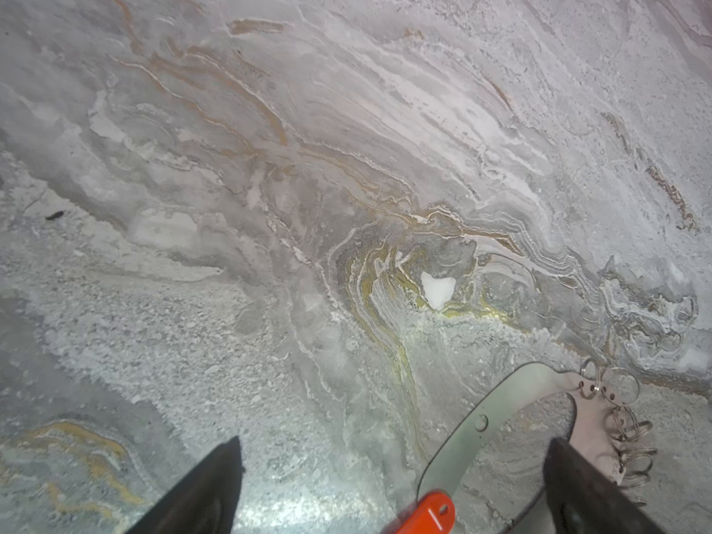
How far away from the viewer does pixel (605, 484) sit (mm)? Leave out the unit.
70
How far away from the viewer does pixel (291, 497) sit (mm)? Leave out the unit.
169
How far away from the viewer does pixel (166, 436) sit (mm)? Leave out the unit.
156
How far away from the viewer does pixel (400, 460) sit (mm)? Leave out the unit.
183
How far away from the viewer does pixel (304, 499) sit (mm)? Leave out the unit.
171
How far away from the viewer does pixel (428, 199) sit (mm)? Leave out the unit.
185
